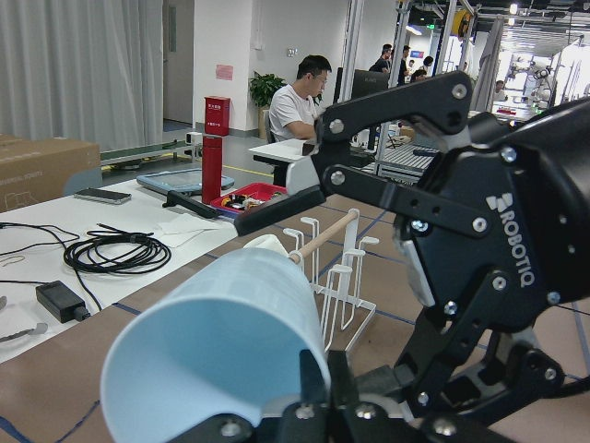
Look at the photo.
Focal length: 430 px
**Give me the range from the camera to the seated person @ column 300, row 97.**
267.7cm.

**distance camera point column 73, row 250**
97.6cm.

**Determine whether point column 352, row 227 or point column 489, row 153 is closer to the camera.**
Point column 489, row 153.

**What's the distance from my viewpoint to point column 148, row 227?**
118.3cm.

